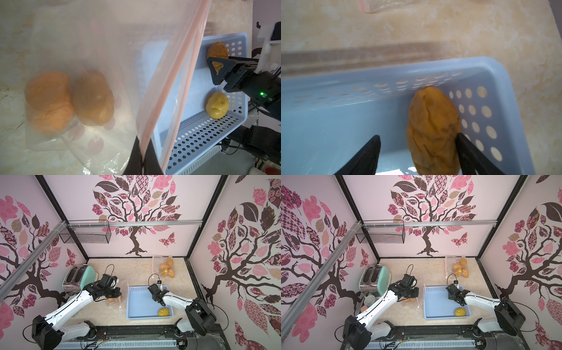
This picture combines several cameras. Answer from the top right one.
Operator: The gripper should point straight at the potato near (433,124). How far must it move in each in-plane direction? In centimetres, please. Positive means right and up.
Robot: [1.3, 2.1]
Operator: For alignment with the basket near (493,65), how much vertical motion in the tool frame does the gripper need? In centimetres, please. Count up as positive.
Robot: 6.8
Operator: Is the basket near (493,65) to your left, gripper-wise? (yes/no)
Robot: No
